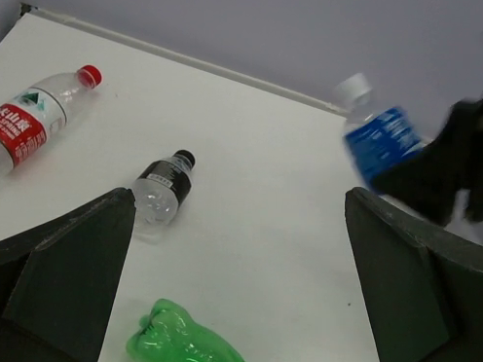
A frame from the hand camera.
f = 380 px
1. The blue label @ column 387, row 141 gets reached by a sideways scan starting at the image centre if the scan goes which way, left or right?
right
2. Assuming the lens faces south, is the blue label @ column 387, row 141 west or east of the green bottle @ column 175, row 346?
west
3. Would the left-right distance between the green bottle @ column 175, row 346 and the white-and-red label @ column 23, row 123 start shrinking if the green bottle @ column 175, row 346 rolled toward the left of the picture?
yes
